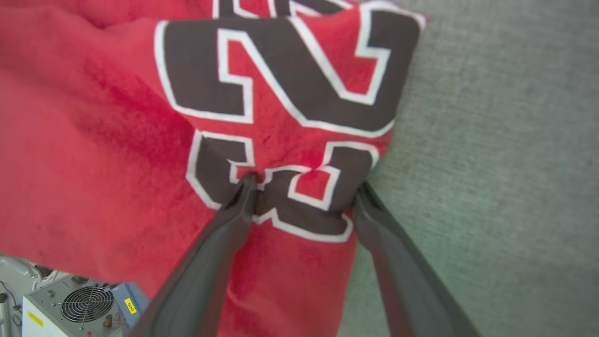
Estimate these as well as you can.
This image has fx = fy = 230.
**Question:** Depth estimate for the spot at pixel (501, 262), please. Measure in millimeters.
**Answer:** Approximately 85 mm

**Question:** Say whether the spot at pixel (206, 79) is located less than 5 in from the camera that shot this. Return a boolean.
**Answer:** True

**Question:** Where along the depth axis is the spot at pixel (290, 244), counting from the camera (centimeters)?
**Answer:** Approximately 9.5 cm

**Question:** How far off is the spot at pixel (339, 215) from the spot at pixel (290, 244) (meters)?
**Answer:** Approximately 0.024 m

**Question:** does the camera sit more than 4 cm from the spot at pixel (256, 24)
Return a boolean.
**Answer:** True

